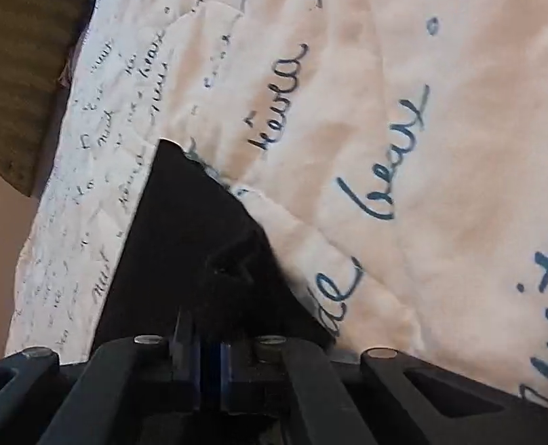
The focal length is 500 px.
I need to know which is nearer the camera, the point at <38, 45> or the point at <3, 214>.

the point at <38, 45>

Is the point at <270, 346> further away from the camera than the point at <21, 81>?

no

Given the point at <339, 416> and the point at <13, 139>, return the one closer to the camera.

the point at <339, 416>

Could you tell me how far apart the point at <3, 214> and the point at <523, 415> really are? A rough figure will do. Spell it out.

six feet

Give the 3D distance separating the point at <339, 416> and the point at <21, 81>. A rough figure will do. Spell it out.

five feet

